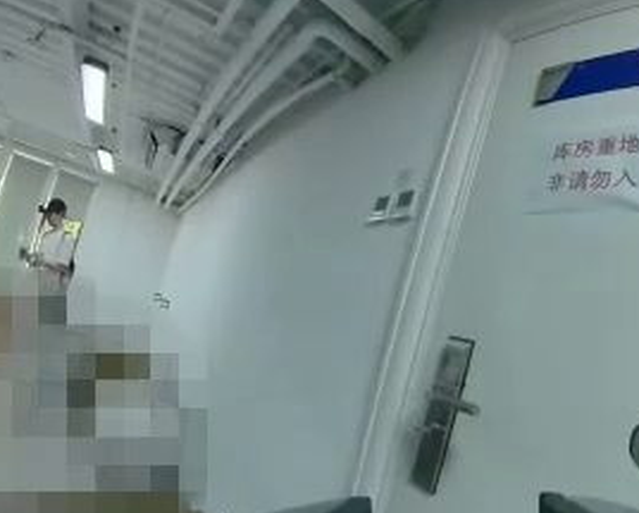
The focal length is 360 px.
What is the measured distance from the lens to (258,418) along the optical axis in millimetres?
1410

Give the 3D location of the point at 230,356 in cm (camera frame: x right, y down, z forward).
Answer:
(-48.5, 50.8, 192.2)

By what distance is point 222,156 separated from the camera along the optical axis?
3.296 metres

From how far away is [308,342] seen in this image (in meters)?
1.229

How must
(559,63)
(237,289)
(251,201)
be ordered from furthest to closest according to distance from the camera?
(251,201)
(237,289)
(559,63)

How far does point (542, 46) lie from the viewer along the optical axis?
2.557 ft

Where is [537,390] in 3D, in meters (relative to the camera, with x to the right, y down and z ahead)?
(0.356, 0.221, 0.495)

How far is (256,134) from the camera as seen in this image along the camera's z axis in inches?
127.20

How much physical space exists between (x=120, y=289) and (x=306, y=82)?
385.4 centimetres

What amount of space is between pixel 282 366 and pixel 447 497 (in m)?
0.865

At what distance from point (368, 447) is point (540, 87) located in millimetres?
969

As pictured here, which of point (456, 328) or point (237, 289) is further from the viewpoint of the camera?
point (237, 289)

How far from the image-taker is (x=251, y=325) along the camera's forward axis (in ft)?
5.767

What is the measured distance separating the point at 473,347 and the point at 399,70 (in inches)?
47.21

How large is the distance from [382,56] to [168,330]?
3100 millimetres

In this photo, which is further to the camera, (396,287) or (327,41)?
(327,41)

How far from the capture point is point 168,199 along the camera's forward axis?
525.5 centimetres

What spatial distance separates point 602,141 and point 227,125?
2.500 m

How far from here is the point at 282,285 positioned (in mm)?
1582

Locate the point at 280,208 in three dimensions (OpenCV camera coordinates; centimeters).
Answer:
(-20.3, -24.4, 194.6)

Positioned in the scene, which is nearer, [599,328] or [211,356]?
[599,328]

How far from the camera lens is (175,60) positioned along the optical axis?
2.561 metres

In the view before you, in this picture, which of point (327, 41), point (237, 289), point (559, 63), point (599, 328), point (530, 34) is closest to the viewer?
point (599, 328)
